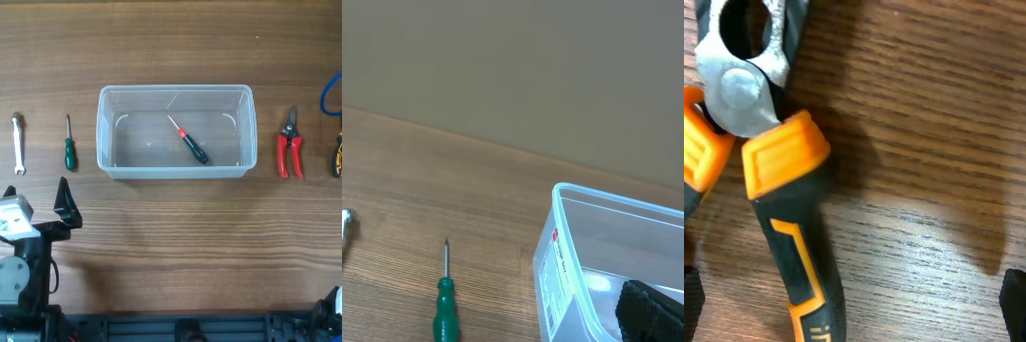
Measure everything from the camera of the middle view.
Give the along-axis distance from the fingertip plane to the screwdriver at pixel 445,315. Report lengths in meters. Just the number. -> 0.119
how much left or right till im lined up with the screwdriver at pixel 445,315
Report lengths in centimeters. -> 1.8 to the left
